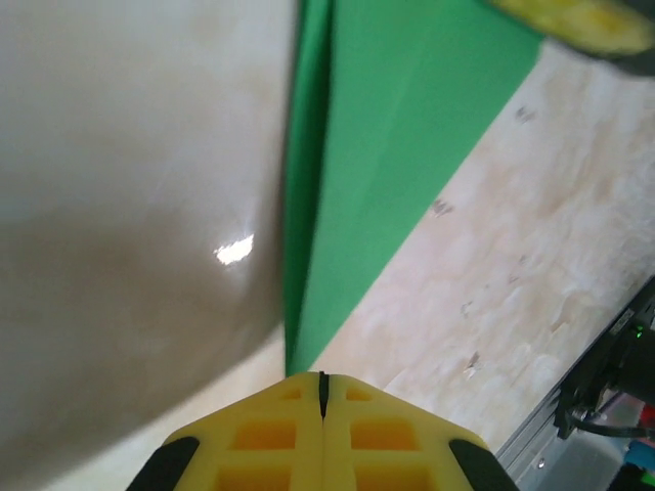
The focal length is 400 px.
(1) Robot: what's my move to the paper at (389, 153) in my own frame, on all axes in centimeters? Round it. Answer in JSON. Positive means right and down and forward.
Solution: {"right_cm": 2, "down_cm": -5, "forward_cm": 3}
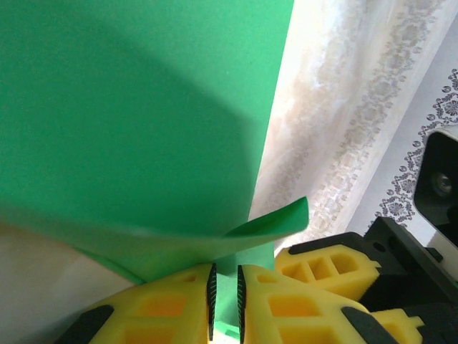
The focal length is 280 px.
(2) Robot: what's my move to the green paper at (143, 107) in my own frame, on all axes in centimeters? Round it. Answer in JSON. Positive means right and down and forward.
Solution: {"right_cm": -1, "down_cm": -6, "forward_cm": -2}
